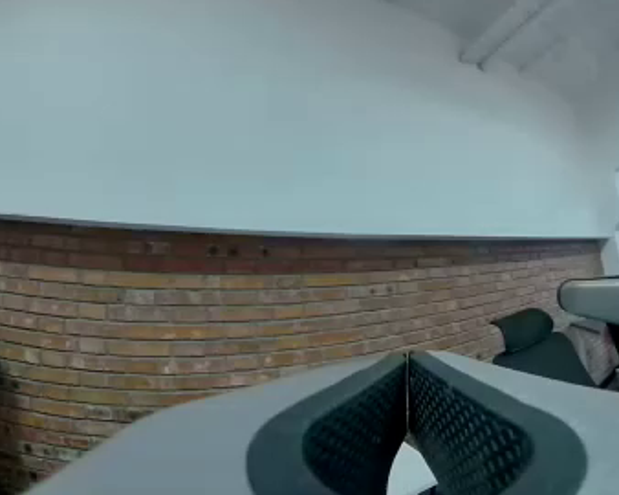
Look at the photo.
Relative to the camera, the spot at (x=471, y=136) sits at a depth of one hundred thirty-one centimetres.
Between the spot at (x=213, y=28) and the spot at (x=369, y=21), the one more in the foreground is the spot at (x=213, y=28).
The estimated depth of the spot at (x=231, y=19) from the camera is one hundred eleven centimetres.
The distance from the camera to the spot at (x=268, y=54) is one hundred twelve centimetres.
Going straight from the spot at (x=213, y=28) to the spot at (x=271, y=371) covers one hundred forty-seven centimetres.
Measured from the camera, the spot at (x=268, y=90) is one hundred ten centimetres away.
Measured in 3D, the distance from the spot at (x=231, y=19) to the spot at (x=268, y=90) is forty-six centimetres.
